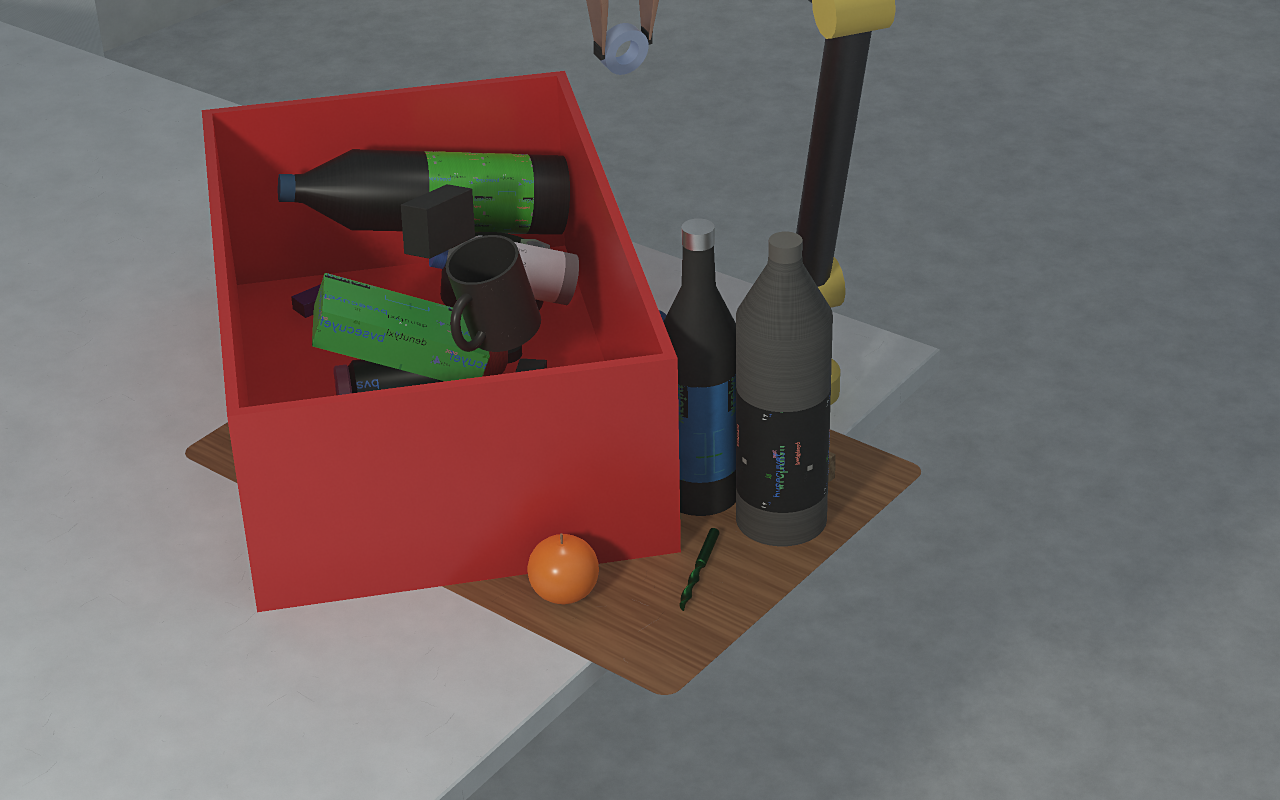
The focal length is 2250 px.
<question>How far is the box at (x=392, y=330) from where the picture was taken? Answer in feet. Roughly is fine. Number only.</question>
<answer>7</answer>
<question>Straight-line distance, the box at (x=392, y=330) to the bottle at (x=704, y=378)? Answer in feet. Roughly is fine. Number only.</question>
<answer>1</answer>
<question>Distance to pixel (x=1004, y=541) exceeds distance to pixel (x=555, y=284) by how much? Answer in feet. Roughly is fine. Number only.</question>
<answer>4</answer>
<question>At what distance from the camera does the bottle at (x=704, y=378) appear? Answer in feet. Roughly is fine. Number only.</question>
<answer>7</answer>
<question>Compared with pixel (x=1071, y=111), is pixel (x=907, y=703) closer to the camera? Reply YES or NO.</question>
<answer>YES</answer>
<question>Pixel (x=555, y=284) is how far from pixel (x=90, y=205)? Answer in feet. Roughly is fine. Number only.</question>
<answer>2</answer>
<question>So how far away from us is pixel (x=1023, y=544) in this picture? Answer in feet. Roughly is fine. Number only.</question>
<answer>12</answer>
